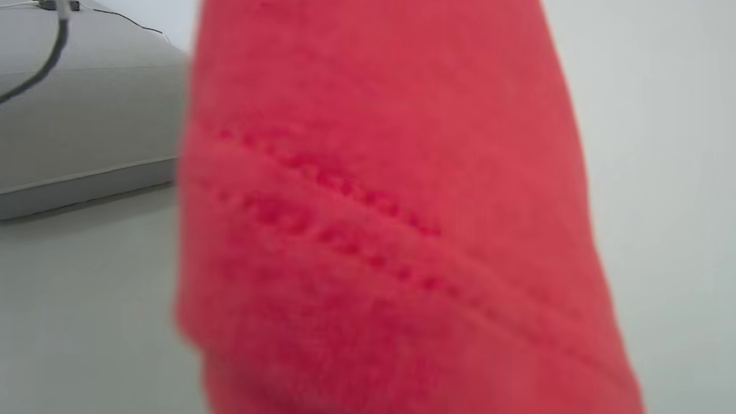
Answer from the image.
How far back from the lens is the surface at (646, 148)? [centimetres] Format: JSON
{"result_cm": 41.9}
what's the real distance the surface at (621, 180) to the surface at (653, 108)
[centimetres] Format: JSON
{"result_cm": 8.5}
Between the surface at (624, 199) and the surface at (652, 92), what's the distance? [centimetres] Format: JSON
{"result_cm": 12.0}
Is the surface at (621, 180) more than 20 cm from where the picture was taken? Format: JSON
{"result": true}
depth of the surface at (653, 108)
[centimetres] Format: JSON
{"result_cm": 40.8}
